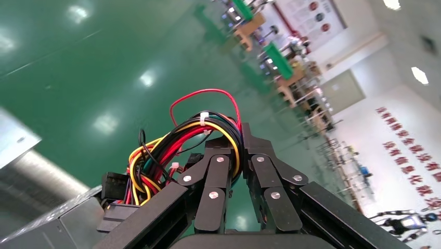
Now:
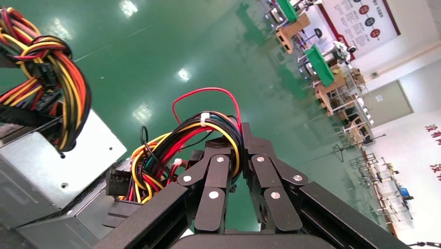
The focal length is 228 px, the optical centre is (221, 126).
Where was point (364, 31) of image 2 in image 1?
[315, 26]
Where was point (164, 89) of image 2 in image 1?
[123, 94]
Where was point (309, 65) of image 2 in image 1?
[269, 61]
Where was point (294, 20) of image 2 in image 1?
[250, 19]
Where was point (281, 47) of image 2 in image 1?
[240, 46]
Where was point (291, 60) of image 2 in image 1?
[251, 57]
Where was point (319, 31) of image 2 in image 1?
[275, 28]
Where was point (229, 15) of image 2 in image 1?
[186, 17]
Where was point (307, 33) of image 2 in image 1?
[265, 31]
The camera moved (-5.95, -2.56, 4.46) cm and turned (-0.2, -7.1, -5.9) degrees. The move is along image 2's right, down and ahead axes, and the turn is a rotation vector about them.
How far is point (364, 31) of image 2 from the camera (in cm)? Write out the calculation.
In image 1: (315, 26)
Lens distortion: small
With the camera's turn undone = (315, 26) rotated by (0.2, 7.1, 5.9) degrees = (361, 31)
Disparity in x = 361 - 364 = -3 px, too small to triangulate
Depth by eye ≈ 685.7 cm
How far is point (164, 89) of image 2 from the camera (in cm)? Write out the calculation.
In image 1: (123, 94)
Lens distortion: small
With the camera's turn undone = (123, 94) rotated by (0.2, 7.1, 5.9) degrees = (158, 86)
Disparity in x = 158 - 164 = -6 px, too small to triangulate
Depth by eye ≈ 169.1 cm
